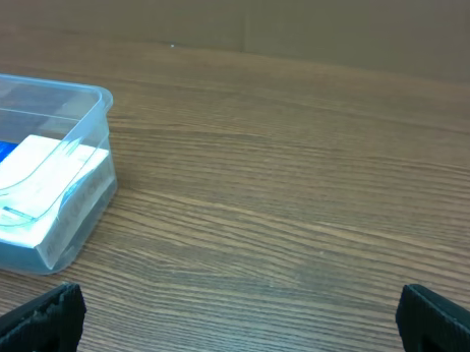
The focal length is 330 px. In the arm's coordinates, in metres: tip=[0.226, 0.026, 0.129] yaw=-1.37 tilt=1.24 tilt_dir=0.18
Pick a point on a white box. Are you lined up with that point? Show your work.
White box: at (25, 193)
Spot straight below the gripper: below the image
Error right in the image ≈ -0.133 m
Error up in the image ≈ 0.102 m
Image right, in the arm's axes = (cos(yaw), sin(yaw)) = (cos(-1.37), sin(-1.37)) = (0.199, -0.980)
Image up, in the arm's axes = (-sin(yaw), cos(yaw)) = (0.980, 0.199)
Move = error right · image right + error up · image up = -0.133 · (0.199, -0.980) + 0.102 · (0.980, 0.199) = (0.073, 0.151) m
Goal = tip + move = (0.226, 0.026) + (0.073, 0.151) = (0.299, 0.177) m
Distance to move = √(0.073² + 0.151²) = 0.168 m
Lined up (within 0.02 m)? 0.168 ≥ 0.02, so no
